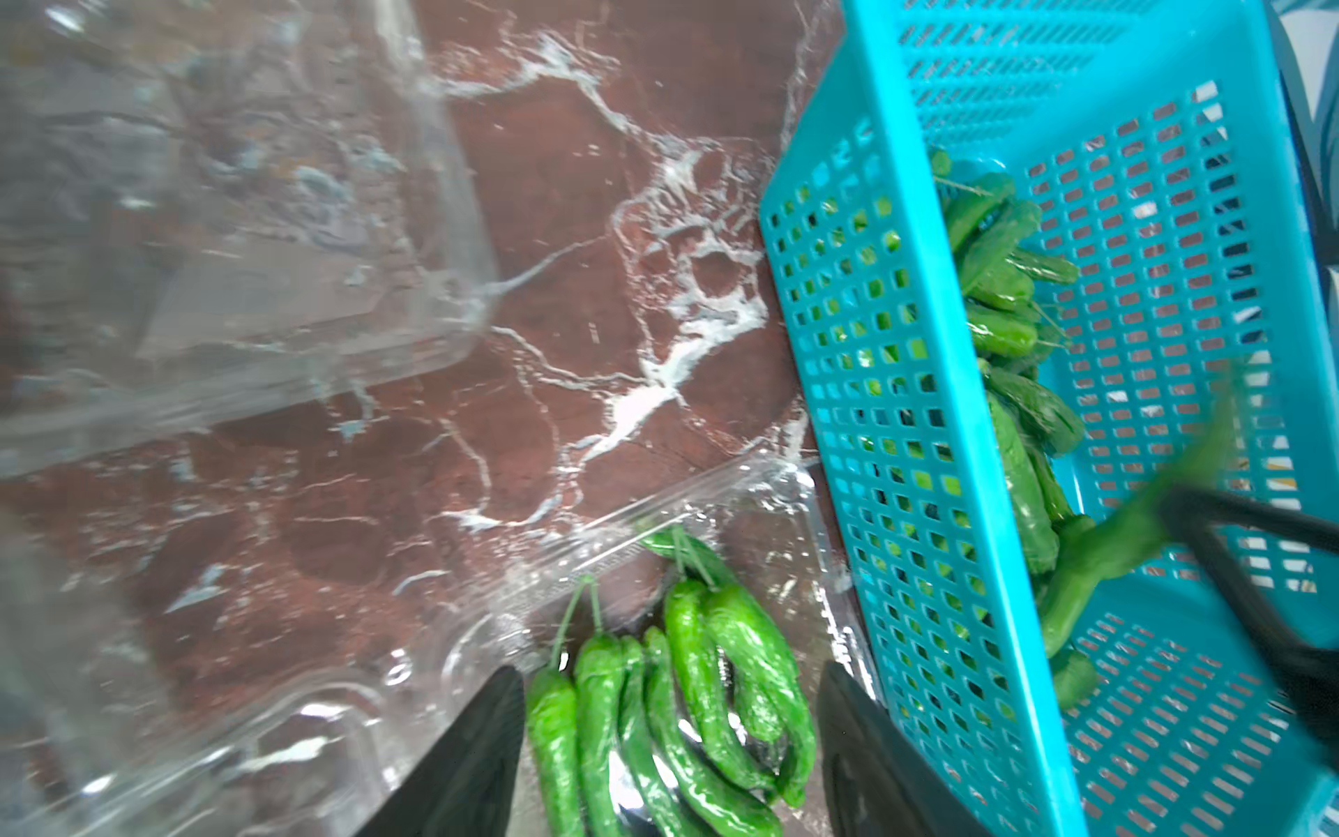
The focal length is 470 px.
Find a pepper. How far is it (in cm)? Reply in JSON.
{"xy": [741, 626], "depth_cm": 17.4}
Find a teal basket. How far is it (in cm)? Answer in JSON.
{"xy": [1118, 100], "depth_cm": 25.2}
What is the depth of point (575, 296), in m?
0.193
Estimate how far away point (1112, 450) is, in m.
0.292
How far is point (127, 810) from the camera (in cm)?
13.5
